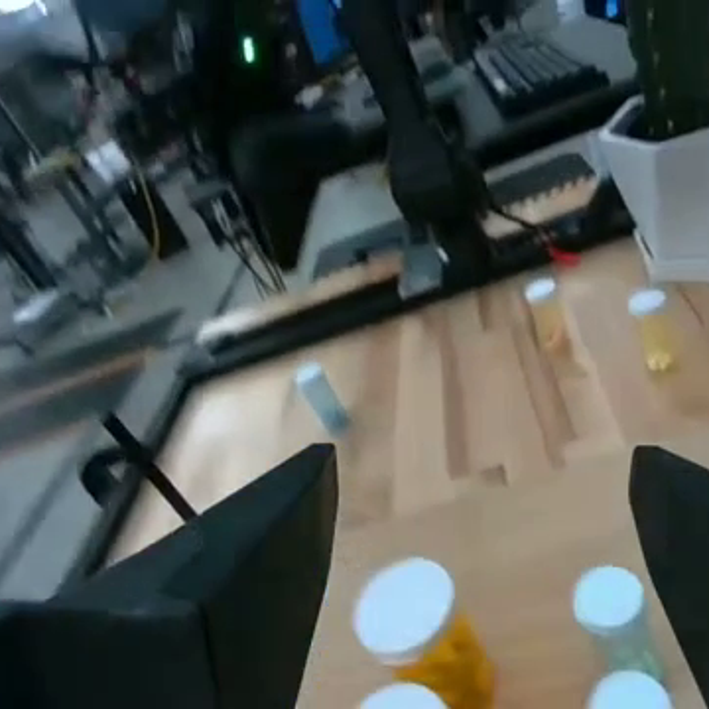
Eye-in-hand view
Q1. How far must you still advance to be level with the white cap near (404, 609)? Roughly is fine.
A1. About 12 cm, forward only.

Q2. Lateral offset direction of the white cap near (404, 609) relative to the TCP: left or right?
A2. The white cap near (404, 609)? left.

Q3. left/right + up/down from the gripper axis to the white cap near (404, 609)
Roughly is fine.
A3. The gripper should go 2 cm to the left and 13 cm down.

